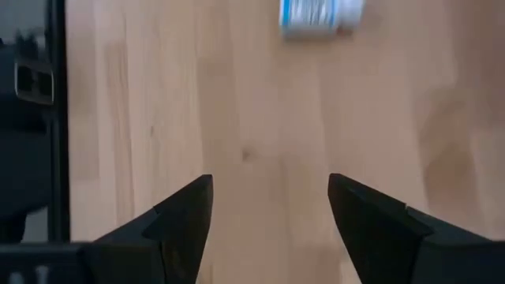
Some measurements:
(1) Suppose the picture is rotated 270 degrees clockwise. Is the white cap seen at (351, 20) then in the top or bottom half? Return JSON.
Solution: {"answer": "top"}
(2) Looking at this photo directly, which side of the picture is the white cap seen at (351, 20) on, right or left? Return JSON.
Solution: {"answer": "right"}
